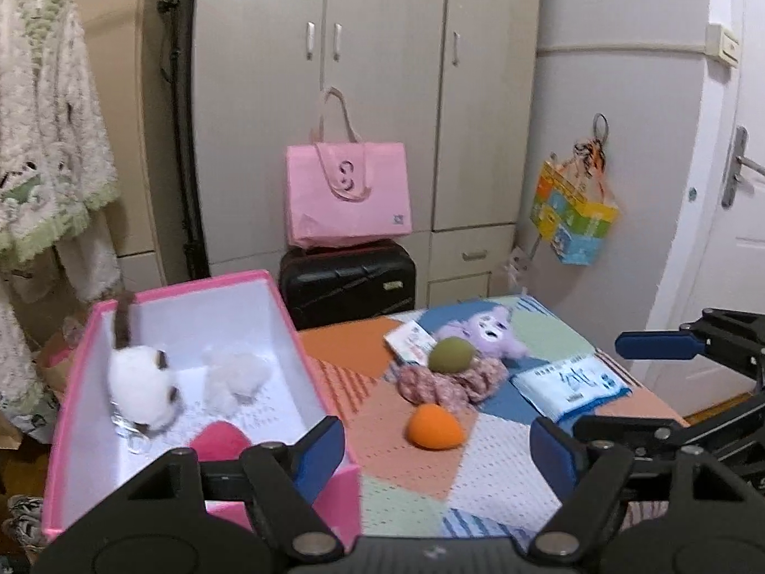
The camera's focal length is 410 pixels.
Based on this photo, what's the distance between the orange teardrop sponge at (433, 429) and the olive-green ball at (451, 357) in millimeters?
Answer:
~85 millimetres
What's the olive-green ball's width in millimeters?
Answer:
Something like 41 millimetres.
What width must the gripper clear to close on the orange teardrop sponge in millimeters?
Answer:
54 millimetres or so.
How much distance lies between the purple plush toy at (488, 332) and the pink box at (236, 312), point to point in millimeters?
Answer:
289 millimetres or so.
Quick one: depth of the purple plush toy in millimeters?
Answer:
I'd estimate 483 millimetres.
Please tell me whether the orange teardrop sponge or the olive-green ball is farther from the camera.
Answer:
It would be the olive-green ball.
